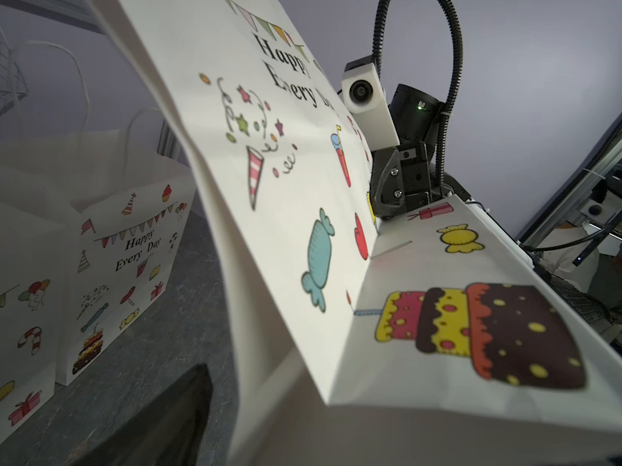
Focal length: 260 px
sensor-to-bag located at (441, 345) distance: 8.0 centimetres
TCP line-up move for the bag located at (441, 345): right 3.3 centimetres, then up 2.2 centimetres
